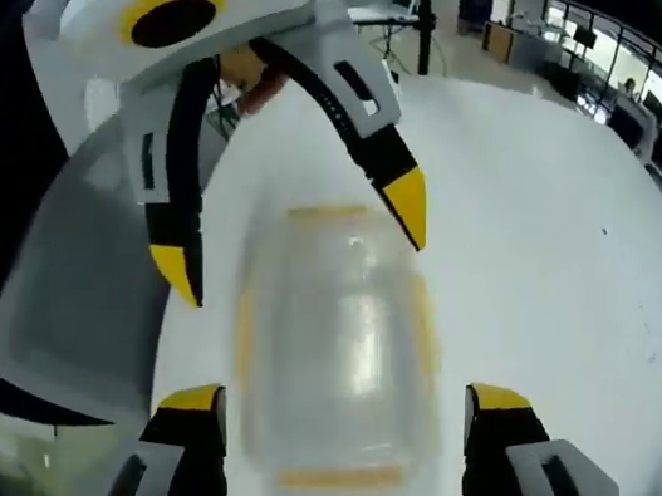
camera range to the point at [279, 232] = 28.3 centimetres.
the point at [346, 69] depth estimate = 9.1 centimetres.
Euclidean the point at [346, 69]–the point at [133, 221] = 29.3 centimetres.
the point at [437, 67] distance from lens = 251.7 centimetres.
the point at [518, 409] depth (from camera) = 6.6 centimetres.
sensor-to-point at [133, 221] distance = 25.4 centimetres.
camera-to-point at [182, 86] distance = 8.4 centimetres.
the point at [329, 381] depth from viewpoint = 19.5 centimetres.
